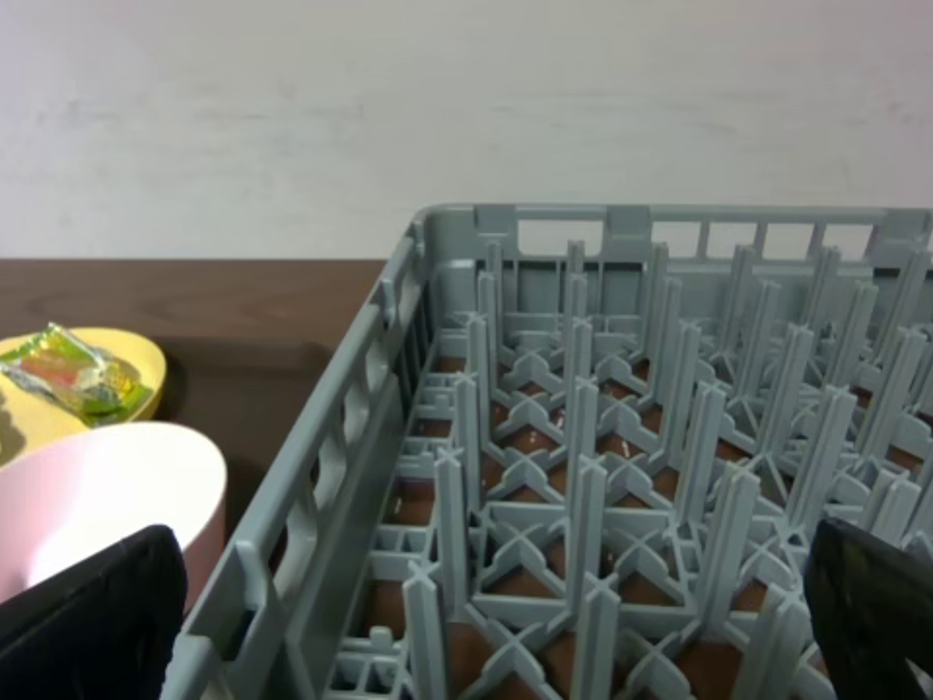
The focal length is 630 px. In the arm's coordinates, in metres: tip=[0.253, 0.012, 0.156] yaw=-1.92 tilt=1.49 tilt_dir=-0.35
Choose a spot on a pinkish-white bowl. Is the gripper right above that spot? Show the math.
Pinkish-white bowl: at (61, 516)
Going straight down, the gripper lands: below the picture
Offset right in the picture ≈ -0.213 m
Offset up in the picture ≈ 0.161 m
Picture right, in the arm's axes = (cos(yaw), sin(yaw)) = (cos(-1.92), sin(-1.92)) = (-0.342, -0.940)
Picture up, in the arm's axes = (-sin(yaw), cos(yaw)) = (0.940, -0.342)
Move = offset right × picture right + offset up × picture up = -0.213 × (-0.342, -0.940) + 0.161 × (0.940, -0.342) = (0.224, 0.145) m
New position = tip + move = (0.253, 0.012) + (0.224, 0.145) = (0.477, 0.157) m
Length of the move = √(0.224² + 0.145²) = 0.267 m
Lined up (within 0.02 m)? 0.267 ≥ 0.02, so no
